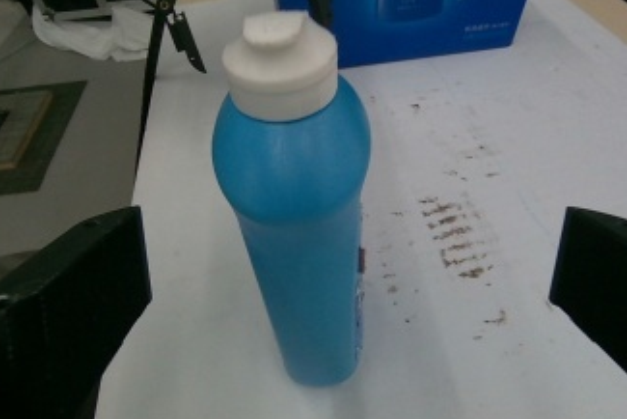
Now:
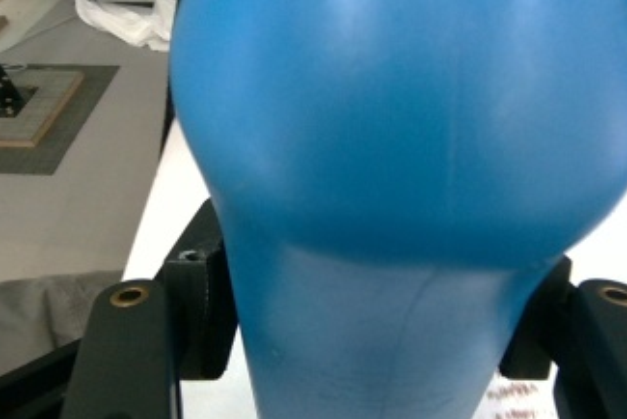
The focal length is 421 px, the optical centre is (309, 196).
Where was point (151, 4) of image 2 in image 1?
[109, 17]
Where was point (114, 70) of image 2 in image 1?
[82, 85]
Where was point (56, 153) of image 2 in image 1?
[38, 170]
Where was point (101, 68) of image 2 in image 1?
[68, 85]
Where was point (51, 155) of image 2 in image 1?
[33, 172]
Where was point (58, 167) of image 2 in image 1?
[42, 182]
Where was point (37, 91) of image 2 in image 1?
[9, 115]
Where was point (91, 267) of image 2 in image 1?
hidden
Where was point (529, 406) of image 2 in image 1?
[463, 239]
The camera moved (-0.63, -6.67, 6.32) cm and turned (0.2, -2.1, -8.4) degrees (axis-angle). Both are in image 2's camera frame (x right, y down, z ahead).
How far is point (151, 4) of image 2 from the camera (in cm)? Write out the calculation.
Same point in image 1: (109, 17)
Lens distortion: small
Without the rotation = (109, 17) rotated by (-0.2, 2.1, 8.4) degrees = (155, -4)
Parallax in y = -4 − 4 = -8 px, too small to triangulate
Estimated depth ≈ 183.0 cm
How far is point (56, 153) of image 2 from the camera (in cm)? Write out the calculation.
Same point in image 1: (38, 170)
Lens distortion: small
Without the rotation = (38, 170) rotated by (-0.2, 2.1, 8.4) degrees = (66, 135)
Parallax in y = 135 − 153 = -18 px
Pixels from centre = 135 − 196 = -61 px
Depth = (focal length × move down − pixels from centre × move ahead) / parallax = (421 × (-6.67) − (-61) × 6.32) / (-18) = (-2808.07 − (-385.52)) / (-18) = -2422.55 / (-18) = 134.6 cm
